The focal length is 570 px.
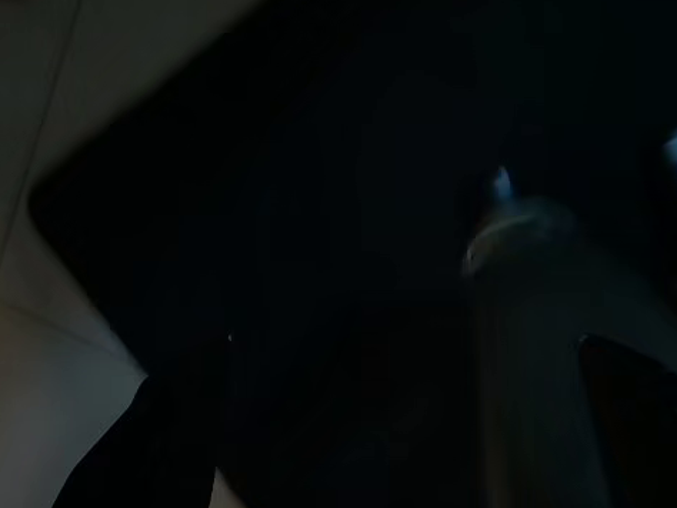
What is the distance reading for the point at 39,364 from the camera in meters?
0.759

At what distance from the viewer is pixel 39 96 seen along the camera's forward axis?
671 mm

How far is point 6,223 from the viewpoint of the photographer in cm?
72.1

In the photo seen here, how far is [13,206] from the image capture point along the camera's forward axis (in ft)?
2.339

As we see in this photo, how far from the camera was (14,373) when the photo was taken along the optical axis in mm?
768
